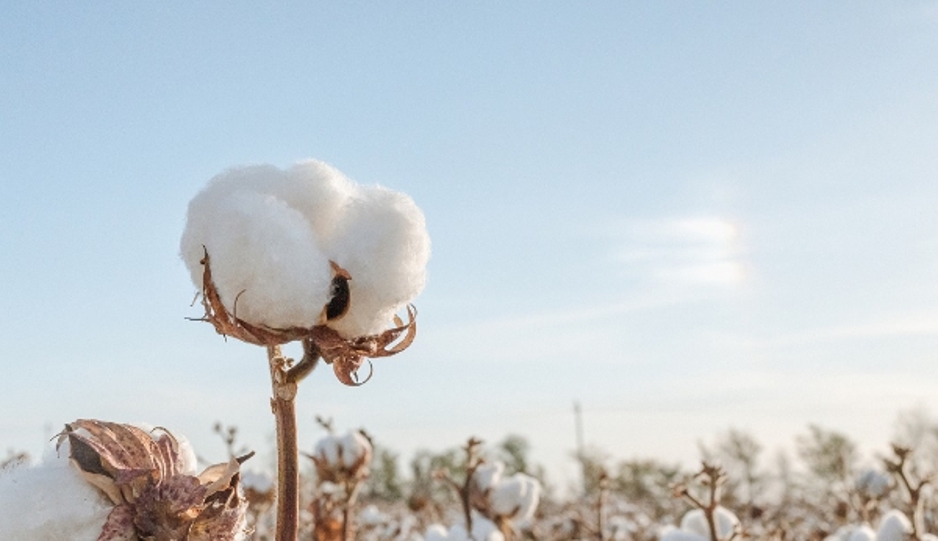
the white cotton tuft at x=302, y=244 measured length (inches)	3.0
sensor-to-white cotton tuft at x=302, y=244 distance (inches)	18.6
